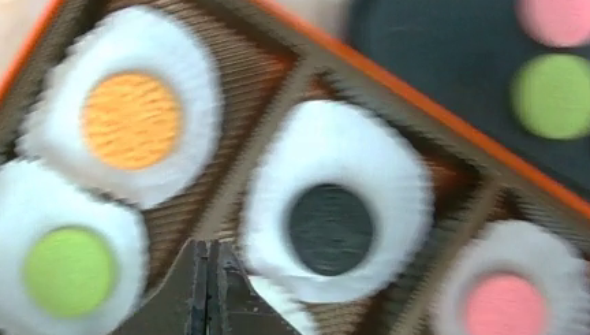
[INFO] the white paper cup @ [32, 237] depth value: 28 cm
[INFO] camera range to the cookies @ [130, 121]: 29 cm
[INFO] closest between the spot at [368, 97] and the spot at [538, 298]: the spot at [368, 97]
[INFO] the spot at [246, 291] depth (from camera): 11 cm
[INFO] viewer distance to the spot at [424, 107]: 28 cm
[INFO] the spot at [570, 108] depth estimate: 34 cm
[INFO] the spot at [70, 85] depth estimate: 29 cm
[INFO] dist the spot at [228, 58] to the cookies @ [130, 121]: 6 cm
